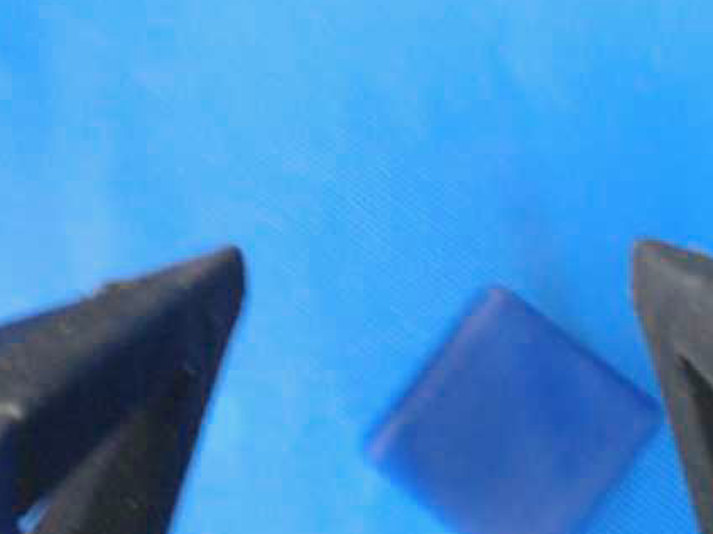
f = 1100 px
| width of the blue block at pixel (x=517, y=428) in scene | 3.5 centimetres. |
